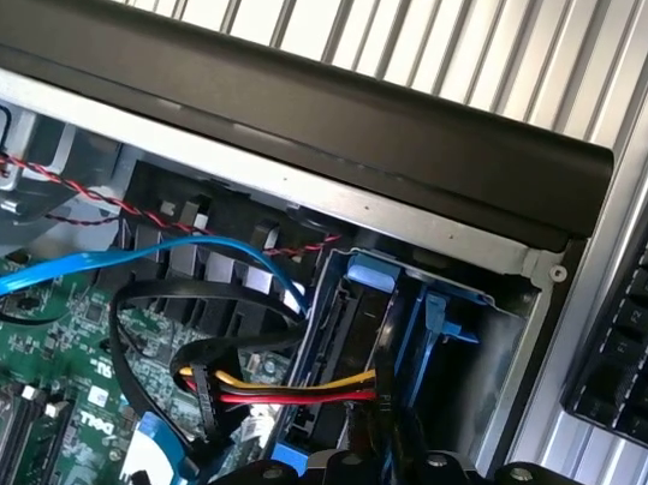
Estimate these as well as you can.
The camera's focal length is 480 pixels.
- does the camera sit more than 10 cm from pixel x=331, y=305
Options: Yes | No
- Yes
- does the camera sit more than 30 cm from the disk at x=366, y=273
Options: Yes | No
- No
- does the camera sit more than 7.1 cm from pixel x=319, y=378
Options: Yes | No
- Yes
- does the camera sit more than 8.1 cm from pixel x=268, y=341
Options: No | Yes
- Yes
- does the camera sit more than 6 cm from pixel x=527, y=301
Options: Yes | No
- Yes
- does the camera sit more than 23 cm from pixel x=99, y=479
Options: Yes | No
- Yes
